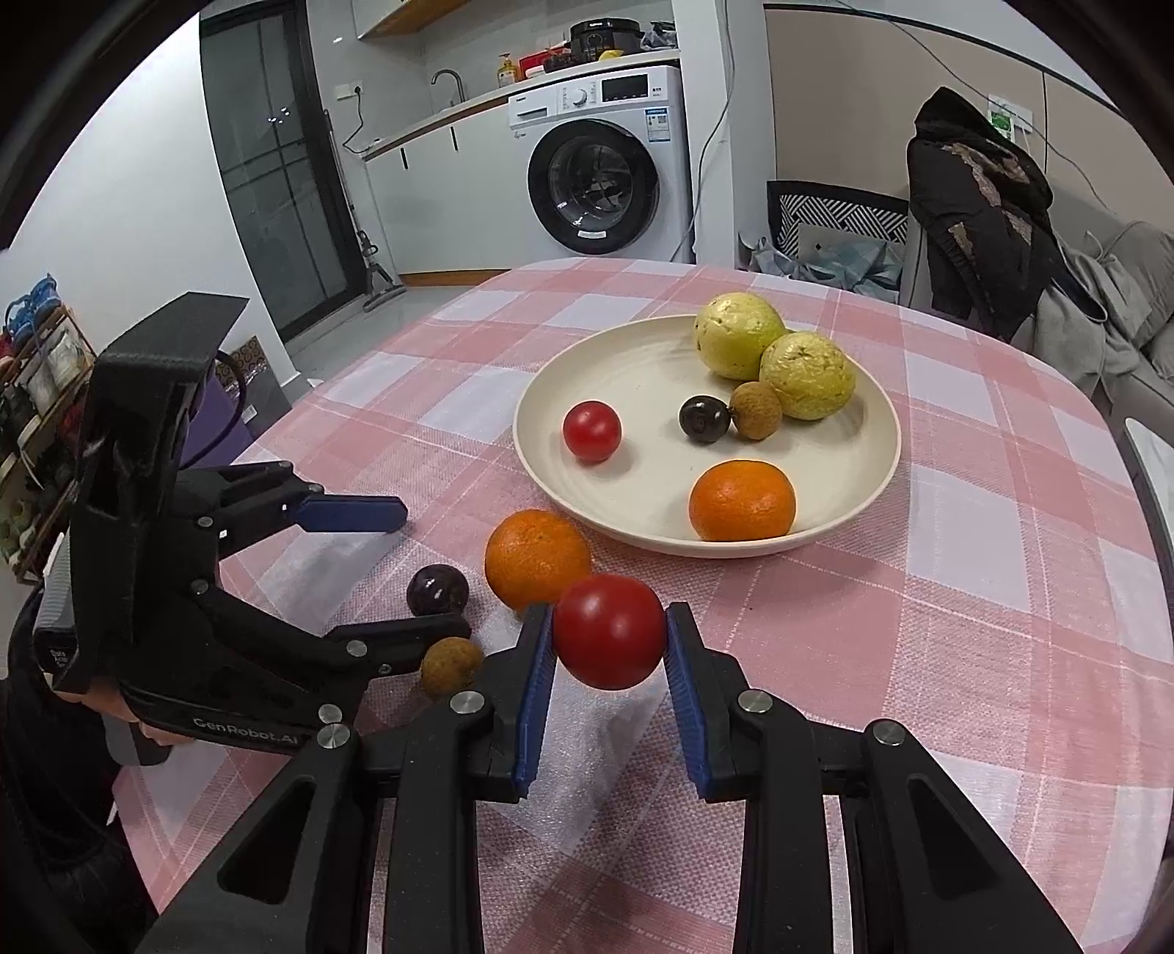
Prompt: Which would survive longer if the image were gradually cropped from the right: the orange at (739,498) or the dark cherry at (438,588)?
Response: the dark cherry

Prompt: Would it be accurate to say the red tomato at (609,621) is farther from the camera than the orange at (739,498)?
Response: no

